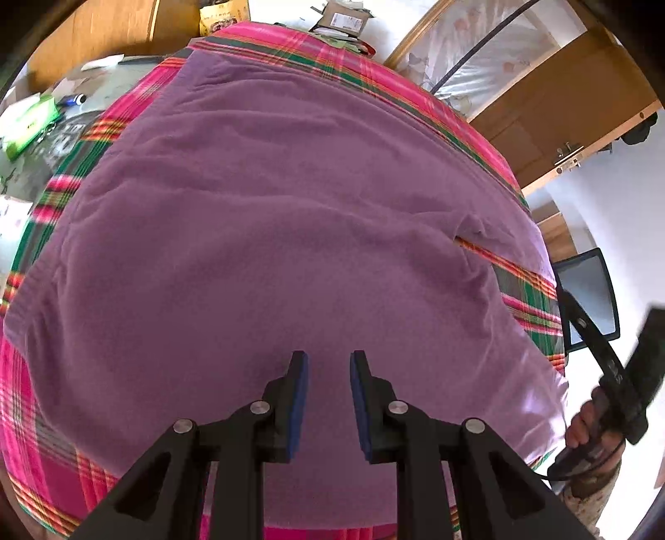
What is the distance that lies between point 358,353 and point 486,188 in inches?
14.08

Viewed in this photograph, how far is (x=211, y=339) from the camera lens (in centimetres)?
11.0

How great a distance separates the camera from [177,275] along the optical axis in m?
0.108

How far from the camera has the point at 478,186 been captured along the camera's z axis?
0.299 m

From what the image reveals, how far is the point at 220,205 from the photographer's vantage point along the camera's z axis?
0.128 m

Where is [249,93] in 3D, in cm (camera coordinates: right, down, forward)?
(-6.9, -17.0, 16.2)

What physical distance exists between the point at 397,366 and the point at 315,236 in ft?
0.310

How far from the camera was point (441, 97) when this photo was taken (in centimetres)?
124.7

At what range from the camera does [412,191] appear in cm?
21.2

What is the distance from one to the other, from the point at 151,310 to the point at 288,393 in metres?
0.075

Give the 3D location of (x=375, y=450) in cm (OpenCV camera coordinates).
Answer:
(1.3, 4.7, 6.4)

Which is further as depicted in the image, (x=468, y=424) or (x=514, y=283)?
(x=514, y=283)

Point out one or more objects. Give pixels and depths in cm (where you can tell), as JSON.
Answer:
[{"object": "purple fleece garment", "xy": [266, 232], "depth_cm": 13.6}, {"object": "wooden door", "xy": [552, 104]}, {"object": "green box", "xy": [29, 124]}]

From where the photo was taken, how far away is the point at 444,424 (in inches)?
2.77

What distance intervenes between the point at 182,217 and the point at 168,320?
5.5cm

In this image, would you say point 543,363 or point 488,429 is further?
point 543,363

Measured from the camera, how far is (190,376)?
0.329ft

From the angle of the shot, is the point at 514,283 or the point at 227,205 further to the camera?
the point at 514,283
